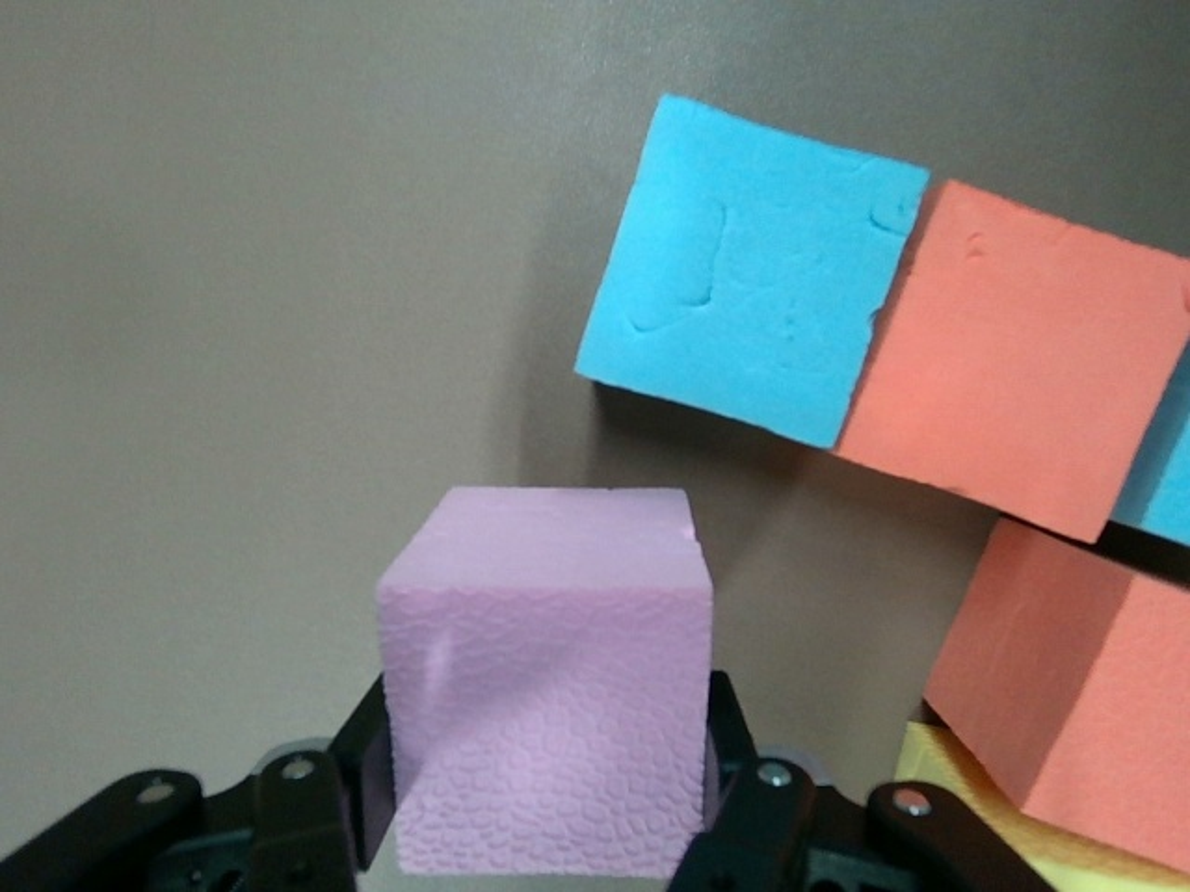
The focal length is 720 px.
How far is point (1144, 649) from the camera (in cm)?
15.1
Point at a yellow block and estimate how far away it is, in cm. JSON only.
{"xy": [1071, 863], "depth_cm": 16.3}
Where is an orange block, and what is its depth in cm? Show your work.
Location: (1034, 329)
Edge pixels: (974, 499), (1071, 224)
Span in the image = sqrt((1071 - 974)^2 + (499 - 224)^2) = 292 px
Physical span: about 5.9 cm
Depth = focal length * physical span / span in the image = 720 * 5.9 / 292 = 14.5 cm
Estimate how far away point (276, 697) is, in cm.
23.3
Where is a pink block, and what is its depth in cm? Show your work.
Location: (547, 612)
Edge pixels: (386, 680), (708, 683)
Span in the image = sqrt((708 - 386)^2 + (683 - 680)^2) = 322 px
Physical span: about 5.7 cm
Depth = focal length * physical span / span in the image = 720 * 5.7 / 322 = 12.7 cm
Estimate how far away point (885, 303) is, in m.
0.153
